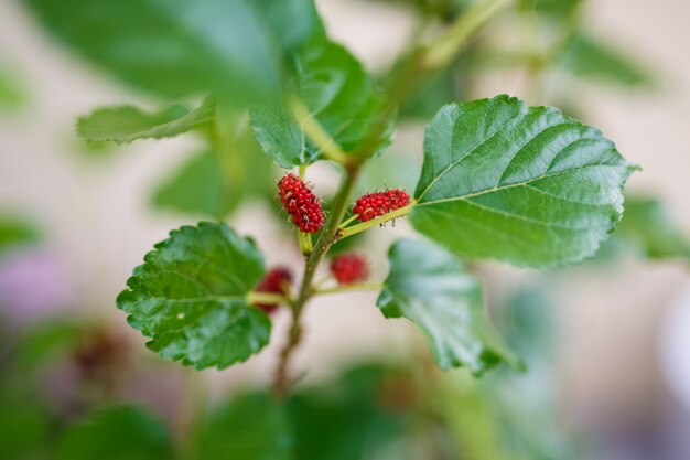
how wide the unripe mulberry at (x=300, y=203) is? No need to be exact.
9 mm
What is the maximum extent of the unripe mulberry at (x=300, y=203)? No need to be exact.
I'd guess 19 mm.
Looking at the picture, what's the actual width of the green leaf at (x=518, y=183)? No need to be exact.
That'd be about 46 mm.
